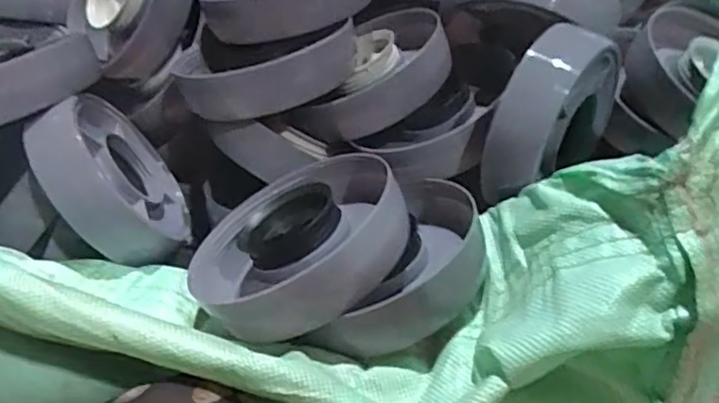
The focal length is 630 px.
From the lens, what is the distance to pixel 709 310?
31.8 cm

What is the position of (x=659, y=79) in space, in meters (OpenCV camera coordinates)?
(0.281, -0.114, 0.585)

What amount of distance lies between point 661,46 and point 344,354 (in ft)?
1.314

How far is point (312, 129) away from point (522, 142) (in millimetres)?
181

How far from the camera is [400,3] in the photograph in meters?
0.599

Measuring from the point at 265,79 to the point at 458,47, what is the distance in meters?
0.185

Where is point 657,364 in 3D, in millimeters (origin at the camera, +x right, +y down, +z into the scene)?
(167, 92, 352)

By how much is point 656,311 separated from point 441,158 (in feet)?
0.690

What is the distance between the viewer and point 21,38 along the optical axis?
26.67 inches

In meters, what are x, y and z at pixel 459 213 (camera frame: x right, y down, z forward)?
(0.078, 0.010, 0.490)

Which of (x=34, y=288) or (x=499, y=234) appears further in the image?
(x=499, y=234)

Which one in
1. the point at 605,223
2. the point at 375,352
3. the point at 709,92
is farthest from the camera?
the point at 375,352

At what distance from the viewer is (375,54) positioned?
561 mm

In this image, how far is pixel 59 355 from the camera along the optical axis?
1.841 ft

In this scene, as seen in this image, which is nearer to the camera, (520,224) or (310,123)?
(520,224)

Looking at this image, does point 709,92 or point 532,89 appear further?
point 532,89

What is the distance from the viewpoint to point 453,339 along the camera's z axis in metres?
0.416

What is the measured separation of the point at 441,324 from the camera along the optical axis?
41.2cm

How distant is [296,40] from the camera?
53.0 cm

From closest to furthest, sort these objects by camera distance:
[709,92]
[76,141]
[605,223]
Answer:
1. [709,92]
2. [605,223]
3. [76,141]

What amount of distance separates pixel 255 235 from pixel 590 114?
28.3cm

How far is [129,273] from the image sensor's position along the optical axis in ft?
1.701

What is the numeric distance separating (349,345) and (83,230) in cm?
24.0
